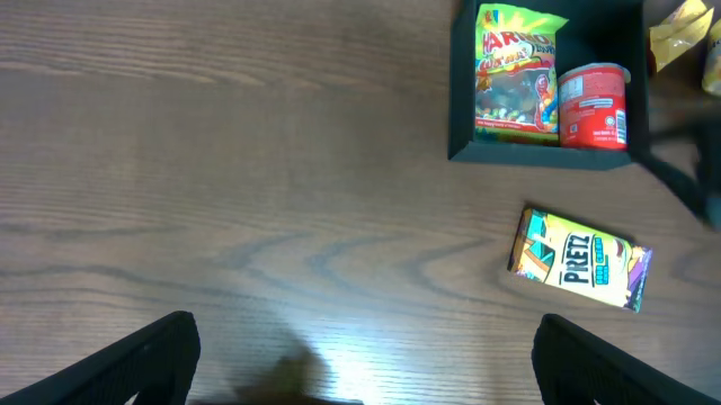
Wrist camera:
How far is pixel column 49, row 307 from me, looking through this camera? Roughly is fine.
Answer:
413 mm.
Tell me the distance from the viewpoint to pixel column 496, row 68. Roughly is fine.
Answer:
428 mm.
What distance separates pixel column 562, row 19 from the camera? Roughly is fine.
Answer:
439 mm.
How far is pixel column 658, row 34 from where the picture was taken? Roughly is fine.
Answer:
449 mm.
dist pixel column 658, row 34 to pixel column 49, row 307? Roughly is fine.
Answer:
796 mm.
